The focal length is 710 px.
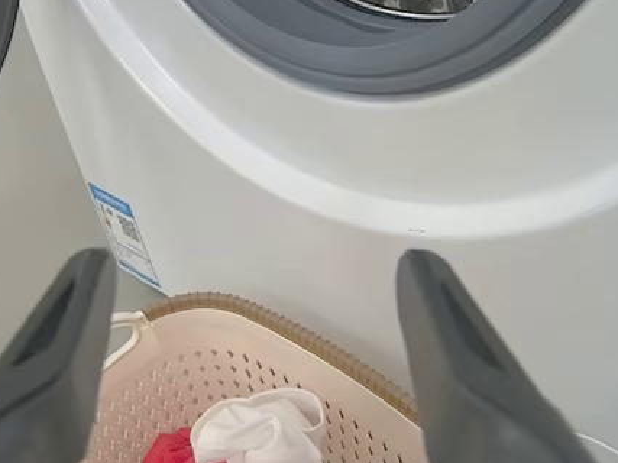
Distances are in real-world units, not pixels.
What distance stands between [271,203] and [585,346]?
0.209m

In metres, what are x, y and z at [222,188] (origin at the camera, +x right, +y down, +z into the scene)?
(-0.065, -0.031, 0.511)

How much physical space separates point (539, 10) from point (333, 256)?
0.693ft

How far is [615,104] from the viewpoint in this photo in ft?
1.024

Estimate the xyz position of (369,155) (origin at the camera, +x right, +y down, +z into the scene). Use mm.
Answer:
(34, -45, 424)

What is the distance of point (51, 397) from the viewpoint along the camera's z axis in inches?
3.03

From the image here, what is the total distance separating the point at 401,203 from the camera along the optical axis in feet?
1.392

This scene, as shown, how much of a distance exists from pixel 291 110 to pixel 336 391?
0.614ft

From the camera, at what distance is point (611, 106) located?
31.4 centimetres

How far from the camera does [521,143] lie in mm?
353

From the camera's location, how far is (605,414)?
0.396 metres

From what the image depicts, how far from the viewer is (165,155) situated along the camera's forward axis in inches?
21.07

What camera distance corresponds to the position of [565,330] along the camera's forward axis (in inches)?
14.85

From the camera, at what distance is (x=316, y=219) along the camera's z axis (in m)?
0.457

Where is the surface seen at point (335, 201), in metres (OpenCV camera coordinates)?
(0.014, -0.019, 0.450)

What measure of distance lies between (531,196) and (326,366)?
187 millimetres

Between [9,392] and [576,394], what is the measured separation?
1.230 feet
